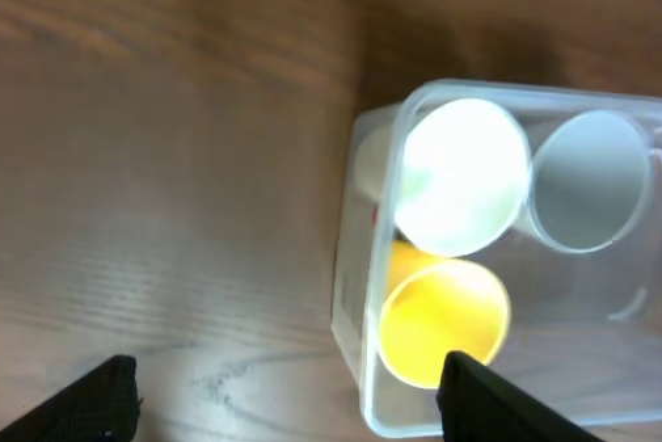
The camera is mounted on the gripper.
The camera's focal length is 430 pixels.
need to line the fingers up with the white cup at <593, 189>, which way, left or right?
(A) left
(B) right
B

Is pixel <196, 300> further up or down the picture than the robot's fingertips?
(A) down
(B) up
B

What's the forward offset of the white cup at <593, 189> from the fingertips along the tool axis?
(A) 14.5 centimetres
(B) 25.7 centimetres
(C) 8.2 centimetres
A

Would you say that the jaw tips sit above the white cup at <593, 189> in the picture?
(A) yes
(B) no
B

